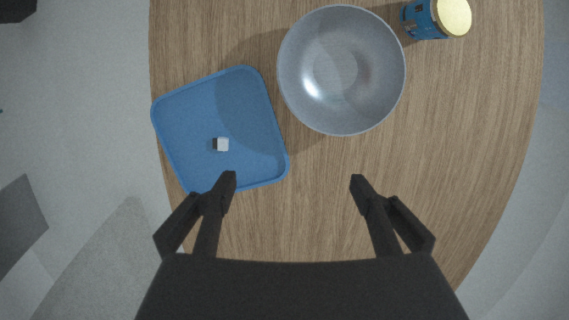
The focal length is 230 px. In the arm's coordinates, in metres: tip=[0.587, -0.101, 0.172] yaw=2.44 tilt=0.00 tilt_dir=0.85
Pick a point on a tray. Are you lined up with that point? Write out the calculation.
Tray: pixel (215, 115)
Where the gripper would land: (289, 115)
Offset right in the picture ≈ -0.124 m
Offset up in the picture ≈ -0.004 m
Picture right, in the arm's axes = (cos(yaw), sin(yaw)) = (cos(2.44), sin(2.44)) = (-0.764, 0.645)
Picture up, in the arm's axes = (-sin(yaw), cos(yaw)) = (-0.645, -0.764)
Move = offset right × picture right + offset up × picture up = -0.124 × (-0.764, 0.645) + (-0.004) × (-0.645, -0.764) = (0.097, -0.077) m
Target = tip + move = (0.587, -0.101) + (0.097, -0.077) = (0.684, -0.178) m
Distance to move = √(0.097² + (-0.077)²) = 0.124 m
Lined up (within 0.02 m)? 0.124 ≥ 0.02, so no
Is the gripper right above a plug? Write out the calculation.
Plug: pixel (220, 143)
Where the gripper would land: (289, 115)
Offset right in the picture ≈ -0.114 m
Offset up in the picture ≈ -0.049 m
Picture right, in the arm's axes = (cos(yaw), sin(yaw)) = (cos(2.44), sin(2.44)) = (-0.764, 0.645)
Picture up, in the arm's axes = (-sin(yaw), cos(yaw)) = (-0.645, -0.764)
Move = offset right × picture right + offset up × picture up = -0.114 × (-0.764, 0.645) + (-0.049) × (-0.645, -0.764) = (0.119, -0.036) m
Target = tip + move = (0.587, -0.101) + (0.119, -0.036) = (0.706, -0.137) m
Distance to move = √(0.119² + (-0.036)²) = 0.124 m
Lined up (within 0.02 m)? 0.124 ≥ 0.02, so no
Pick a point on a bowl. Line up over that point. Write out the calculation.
Bowl: pixel (341, 70)
Where the gripper would land: (289, 115)
Offset right in the picture ≈ 0.080 m
Offset up in the picture ≈ 0.079 m
Picture right, in the arm's axes = (cos(yaw), sin(yaw)) = (cos(2.44), sin(2.44)) = (-0.764, 0.645)
Picture up, in the arm's axes = (-sin(yaw), cos(yaw)) = (-0.645, -0.764)
Move = offset right × picture right + offset up × picture up = 0.080 × (-0.764, 0.645) + 0.079 × (-0.645, -0.764) = (-0.112, -0.009) m
Target = tip + move = (0.587, -0.101) + (-0.112, -0.009) = (0.475, -0.110) m
Distance to move = √((-0.112)² + (-0.009)²) = 0.112 m
Lined up before the move (within 0.02 m)? 0.112 ≥ 0.02, so no
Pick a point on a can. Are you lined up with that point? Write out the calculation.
Can: pixel (437, 15)
Where the gripper would land: (289, 115)
Offset right in the picture ≈ 0.183 m
Offset up in the picture ≈ 0.173 m
Picture right, in the arm's axes = (cos(yaw), sin(yaw)) = (cos(2.44), sin(2.44)) = (-0.764, 0.645)
Picture up, in the arm's axes = (-sin(yaw), cos(yaw)) = (-0.645, -0.764)
Move = offset right × picture right + offset up × picture up = 0.183 × (-0.764, 0.645) + 0.173 × (-0.645, -0.764) = (-0.251, -0.014) m
Target = tip + move = (0.587, -0.101) + (-0.251, -0.014) = (0.336, -0.115) m
Distance to move = √((-0.251)² + (-0.014)²) = 0.251 m
Lined up (within 0.02 m)? 0.251 ≥ 0.02, so no
